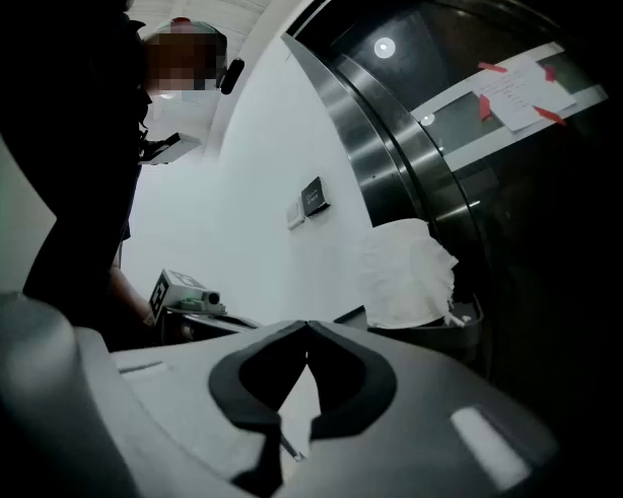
- how far between the spot at [292, 181] and the spot at [165, 217]
A) 1.57 m B) 2.32 m
- B)
- the camera and the spot at [178, 188] less than 3 m apart?
A) Yes B) No
- A)
- Of the spot at [365, 219] and the spot at [193, 209], which sits deeper in the scene?
A) the spot at [365, 219] B) the spot at [193, 209]
- B)
- What's the depth to the spot at [165, 217]?
A) 0.81 m B) 1.65 m
- B)
- What's the distance from my viewpoint to the spot at [292, 181]?
A) 0.50 m B) 0.25 m C) 1.01 m
- A)
